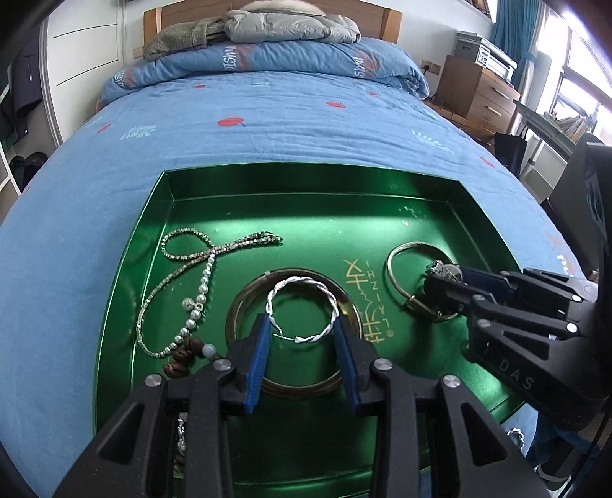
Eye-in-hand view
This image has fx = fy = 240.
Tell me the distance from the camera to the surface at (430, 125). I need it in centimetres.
Roughly 46.6 cm from the viewpoint.
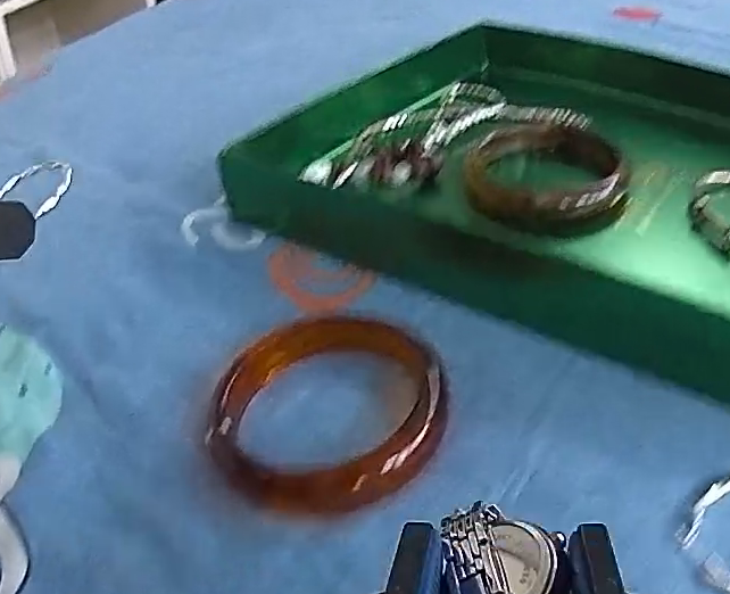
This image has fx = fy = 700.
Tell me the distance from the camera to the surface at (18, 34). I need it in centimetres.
Roughly 148.7 cm from the viewpoint.
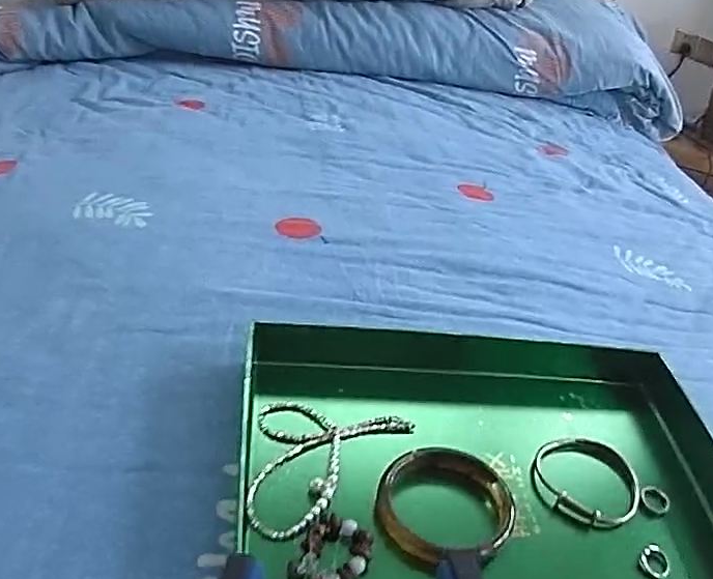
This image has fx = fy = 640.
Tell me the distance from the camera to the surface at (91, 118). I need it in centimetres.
Roughly 82.3 cm from the viewpoint.
